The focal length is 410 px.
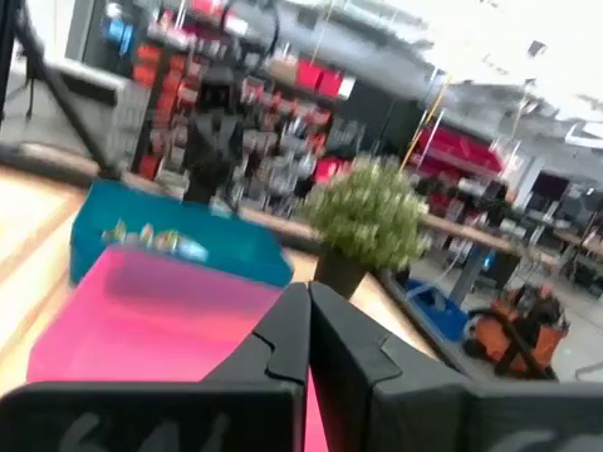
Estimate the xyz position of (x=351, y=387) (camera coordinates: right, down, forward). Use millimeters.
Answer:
(8, 26, 67)

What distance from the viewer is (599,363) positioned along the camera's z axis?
3181 mm

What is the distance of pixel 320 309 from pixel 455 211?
2842 mm

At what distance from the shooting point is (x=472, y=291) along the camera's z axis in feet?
12.319

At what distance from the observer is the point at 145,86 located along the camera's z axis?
2.477 meters

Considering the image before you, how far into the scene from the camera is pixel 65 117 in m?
0.616

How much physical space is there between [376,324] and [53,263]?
460 mm

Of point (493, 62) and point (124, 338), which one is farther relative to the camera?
point (493, 62)

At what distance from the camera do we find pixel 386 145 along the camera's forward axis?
12.962 ft

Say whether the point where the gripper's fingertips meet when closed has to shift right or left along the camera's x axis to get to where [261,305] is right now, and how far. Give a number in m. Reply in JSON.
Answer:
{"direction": "left", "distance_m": 0.042}

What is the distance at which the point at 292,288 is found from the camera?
0.100 m

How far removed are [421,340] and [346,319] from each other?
0.582 metres

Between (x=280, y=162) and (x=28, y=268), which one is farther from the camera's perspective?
(x=280, y=162)

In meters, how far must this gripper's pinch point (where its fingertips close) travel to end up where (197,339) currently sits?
0.330

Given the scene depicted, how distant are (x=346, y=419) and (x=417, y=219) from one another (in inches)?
21.86

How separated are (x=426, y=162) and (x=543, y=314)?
181.5cm

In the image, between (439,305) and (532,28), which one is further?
(532,28)

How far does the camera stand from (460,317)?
107.63 inches

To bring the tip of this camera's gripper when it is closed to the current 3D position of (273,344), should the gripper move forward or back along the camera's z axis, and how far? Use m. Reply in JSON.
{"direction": "back", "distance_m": 0.040}

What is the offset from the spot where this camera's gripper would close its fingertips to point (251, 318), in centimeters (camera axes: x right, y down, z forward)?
(-5.3, 7.7, 31.4)

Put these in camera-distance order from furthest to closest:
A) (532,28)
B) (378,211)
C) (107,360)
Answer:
(532,28)
(378,211)
(107,360)

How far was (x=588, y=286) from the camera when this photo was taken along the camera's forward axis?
4.375 m

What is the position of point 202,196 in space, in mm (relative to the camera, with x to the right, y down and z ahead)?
(-176, -53, 714)

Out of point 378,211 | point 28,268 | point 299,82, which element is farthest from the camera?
point 299,82

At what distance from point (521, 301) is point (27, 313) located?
9.052 ft

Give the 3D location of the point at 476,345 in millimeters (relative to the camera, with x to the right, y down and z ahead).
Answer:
(1126, 776, 2731)

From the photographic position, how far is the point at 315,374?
0.090m
